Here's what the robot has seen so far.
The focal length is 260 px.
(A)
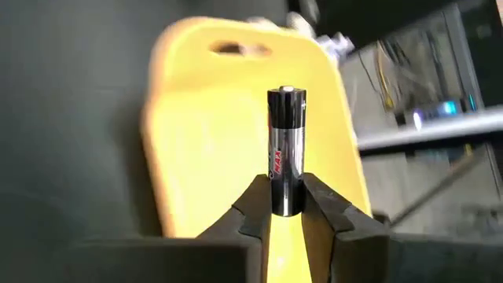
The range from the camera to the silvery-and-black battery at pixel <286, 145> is 9.2 centimetres.
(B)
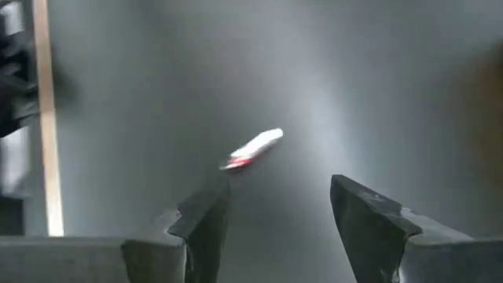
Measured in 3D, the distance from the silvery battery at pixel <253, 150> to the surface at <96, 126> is 16.6 centimetres.
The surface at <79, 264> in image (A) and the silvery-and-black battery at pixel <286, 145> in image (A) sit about 7.0 centimetres from each other.
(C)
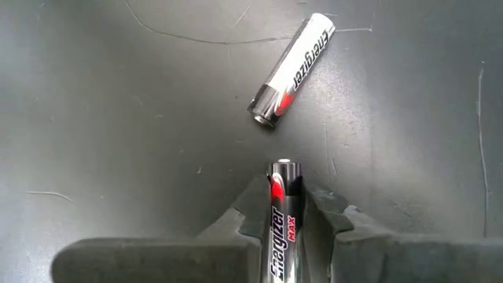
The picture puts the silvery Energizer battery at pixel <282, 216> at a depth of 9.2 centimetres.
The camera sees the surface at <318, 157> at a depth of 10.7 centimetres.
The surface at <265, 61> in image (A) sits 26.5 centimetres from the camera.
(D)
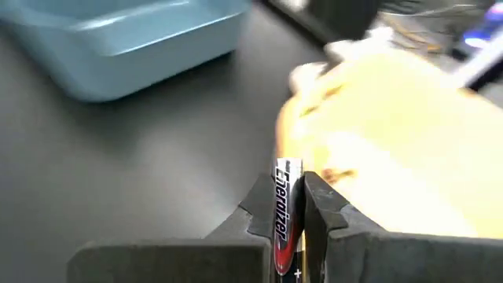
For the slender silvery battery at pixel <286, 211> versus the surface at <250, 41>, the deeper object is the surface at <250, 41>.
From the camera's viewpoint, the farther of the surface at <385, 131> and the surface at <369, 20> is the surface at <369, 20>.
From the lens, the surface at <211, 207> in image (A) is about 26.9 centimetres away.
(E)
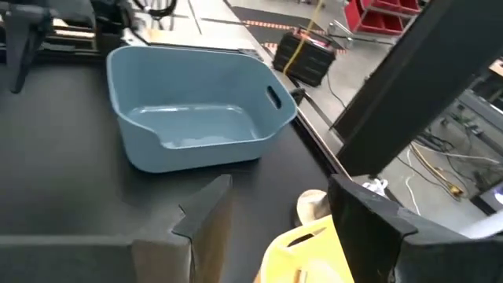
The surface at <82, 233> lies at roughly 30.5 centimetres from the camera.
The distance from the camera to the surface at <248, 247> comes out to 35.8 centimetres.
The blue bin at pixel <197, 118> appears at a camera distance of 49.8 centimetres.
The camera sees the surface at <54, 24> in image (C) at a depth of 12.1 centimetres.
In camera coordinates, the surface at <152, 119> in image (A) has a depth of 24.7 centimetres.
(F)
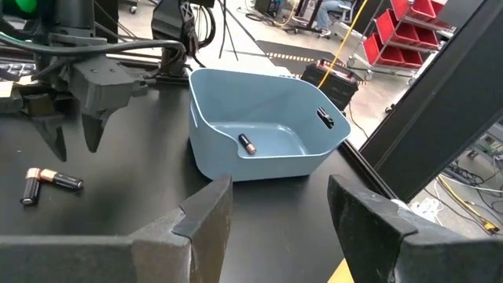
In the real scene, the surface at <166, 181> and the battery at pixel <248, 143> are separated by 17.2 centimetres, point to point.
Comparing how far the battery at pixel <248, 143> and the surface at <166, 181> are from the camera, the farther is the battery at pixel <248, 143>.
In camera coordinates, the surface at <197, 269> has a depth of 6.6 centimetres.
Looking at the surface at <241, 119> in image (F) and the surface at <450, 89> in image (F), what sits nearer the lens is the surface at <241, 119> in image (F).
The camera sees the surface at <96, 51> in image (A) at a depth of 24.3 centimetres.
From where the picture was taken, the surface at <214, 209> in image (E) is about 7.8 centimetres away.
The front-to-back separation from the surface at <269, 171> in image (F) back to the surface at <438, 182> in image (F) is 193.3 centimetres.
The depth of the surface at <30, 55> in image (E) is 25.6 centimetres.
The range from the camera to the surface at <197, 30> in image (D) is 28.9 centimetres.
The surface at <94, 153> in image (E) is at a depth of 38.3 centimetres.
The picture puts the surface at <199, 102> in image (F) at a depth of 47.5 centimetres.
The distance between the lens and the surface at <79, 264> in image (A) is 3.5 centimetres.
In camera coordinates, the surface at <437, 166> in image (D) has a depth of 26.7 centimetres.
